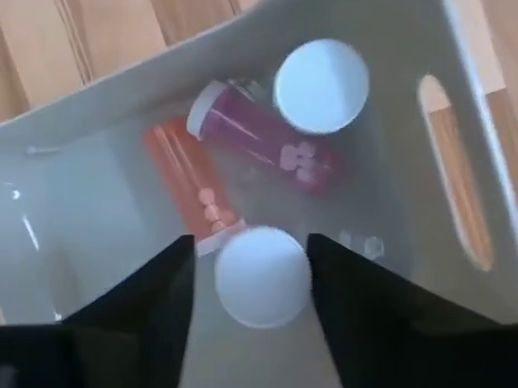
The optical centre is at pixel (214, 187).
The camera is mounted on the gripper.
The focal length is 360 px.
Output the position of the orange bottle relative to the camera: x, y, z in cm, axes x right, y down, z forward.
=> (-2.1, -1.9, 16.3)
